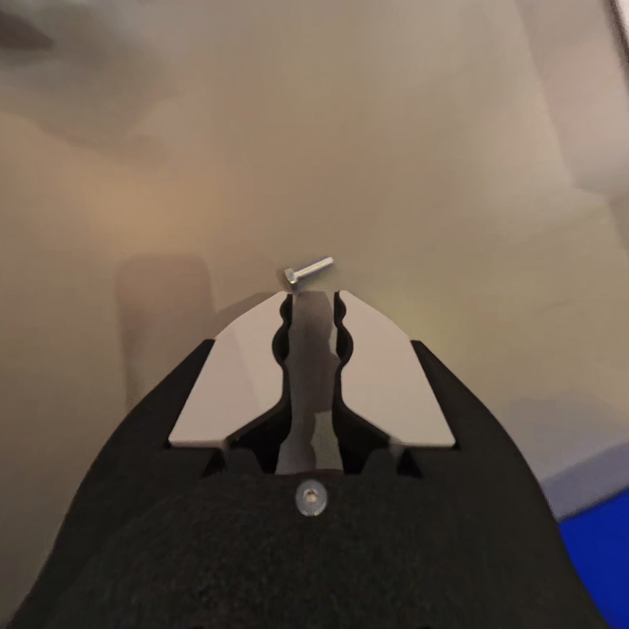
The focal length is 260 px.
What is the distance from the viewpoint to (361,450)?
0.236 feet

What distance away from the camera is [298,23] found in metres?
0.16

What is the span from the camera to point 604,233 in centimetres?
17.5

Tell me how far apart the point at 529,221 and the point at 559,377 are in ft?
0.34

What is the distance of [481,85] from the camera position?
170mm

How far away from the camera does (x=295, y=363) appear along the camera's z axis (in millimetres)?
161

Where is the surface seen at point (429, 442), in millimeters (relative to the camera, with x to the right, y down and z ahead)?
(27, 30, 63)

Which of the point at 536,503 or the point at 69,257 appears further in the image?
the point at 69,257

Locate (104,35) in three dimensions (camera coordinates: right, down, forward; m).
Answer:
(-0.123, -0.163, 0.154)

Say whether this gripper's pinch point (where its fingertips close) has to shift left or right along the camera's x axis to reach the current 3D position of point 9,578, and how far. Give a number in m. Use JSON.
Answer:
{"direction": "left", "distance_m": 0.170}

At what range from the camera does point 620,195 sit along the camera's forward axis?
176 mm

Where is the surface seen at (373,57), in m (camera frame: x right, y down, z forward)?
(0.037, -0.161, 0.165)

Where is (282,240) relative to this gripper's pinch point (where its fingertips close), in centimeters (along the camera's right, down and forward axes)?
(-1.9, -3.6, 1.8)

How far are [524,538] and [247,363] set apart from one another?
2.91 inches

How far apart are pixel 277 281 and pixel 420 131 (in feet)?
0.43

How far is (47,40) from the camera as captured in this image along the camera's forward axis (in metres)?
0.15

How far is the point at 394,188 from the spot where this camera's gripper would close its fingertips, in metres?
0.09

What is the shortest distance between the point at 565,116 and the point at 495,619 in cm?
26.1

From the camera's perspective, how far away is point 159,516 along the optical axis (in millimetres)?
47

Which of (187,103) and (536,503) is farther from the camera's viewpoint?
(187,103)

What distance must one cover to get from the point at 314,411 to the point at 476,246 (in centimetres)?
14.6

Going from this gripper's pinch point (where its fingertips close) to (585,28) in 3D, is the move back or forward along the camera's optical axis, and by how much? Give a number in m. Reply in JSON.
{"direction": "forward", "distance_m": 0.031}

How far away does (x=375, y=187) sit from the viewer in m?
0.17

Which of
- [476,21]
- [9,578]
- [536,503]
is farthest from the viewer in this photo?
[476,21]

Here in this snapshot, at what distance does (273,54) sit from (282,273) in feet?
0.44

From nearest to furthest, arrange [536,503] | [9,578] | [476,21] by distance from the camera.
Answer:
1. [536,503]
2. [9,578]
3. [476,21]

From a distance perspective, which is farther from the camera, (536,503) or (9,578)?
(9,578)
